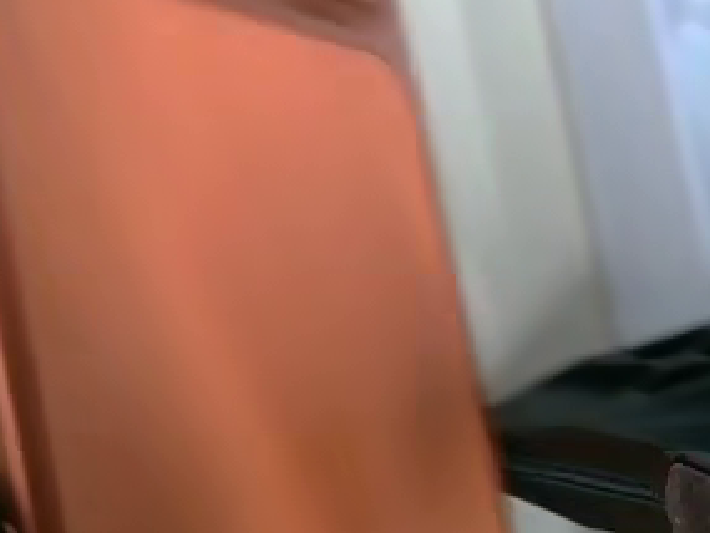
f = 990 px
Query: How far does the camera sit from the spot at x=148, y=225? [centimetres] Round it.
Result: 9 centimetres.
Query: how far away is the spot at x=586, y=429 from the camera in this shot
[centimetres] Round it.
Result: 13 centimetres.
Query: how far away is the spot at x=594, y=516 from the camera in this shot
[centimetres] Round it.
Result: 13 centimetres.
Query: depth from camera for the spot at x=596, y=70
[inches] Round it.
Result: 7 inches.
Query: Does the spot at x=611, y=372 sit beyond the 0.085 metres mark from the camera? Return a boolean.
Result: True
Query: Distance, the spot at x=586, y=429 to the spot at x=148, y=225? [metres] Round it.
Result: 0.07 metres.
